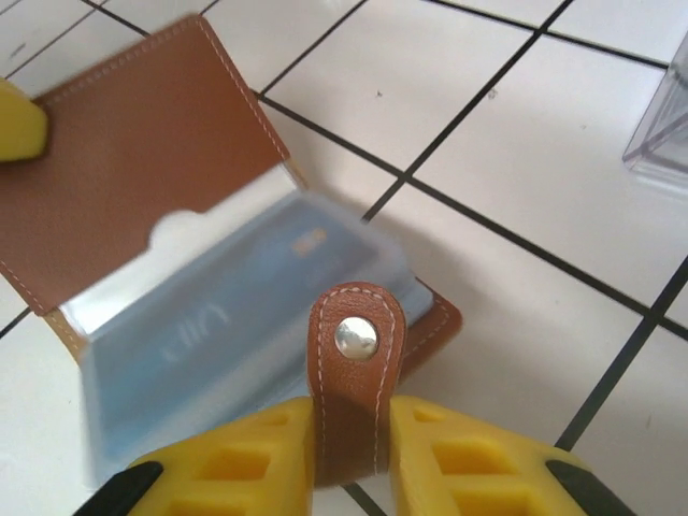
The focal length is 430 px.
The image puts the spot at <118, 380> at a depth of 0.12 meters.
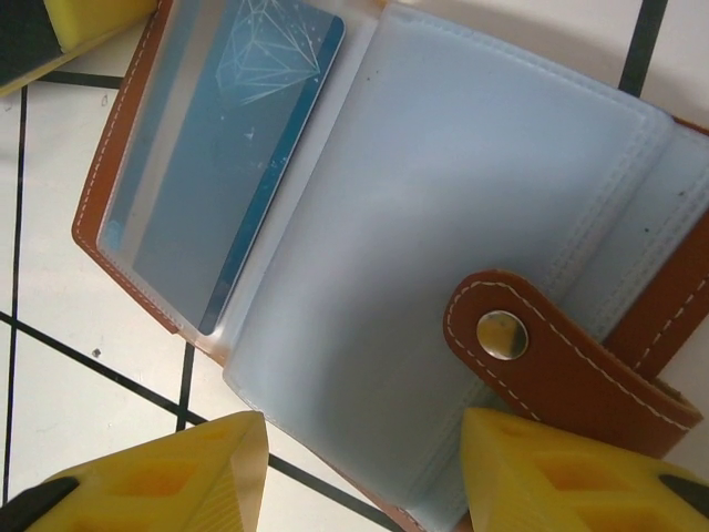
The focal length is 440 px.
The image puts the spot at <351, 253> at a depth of 0.09 meters.
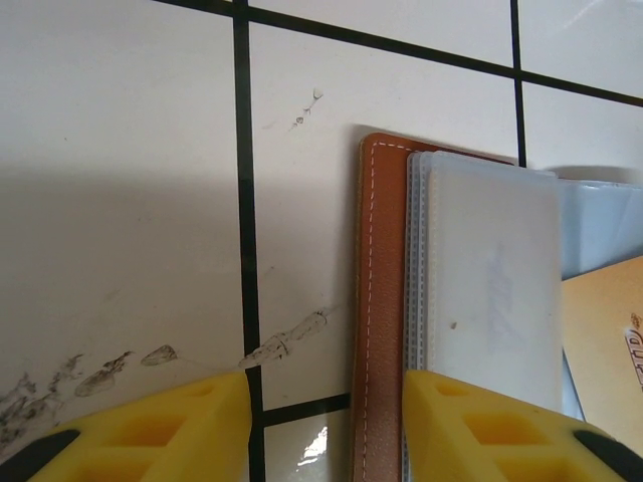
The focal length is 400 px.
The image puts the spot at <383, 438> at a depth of 0.10 meters.
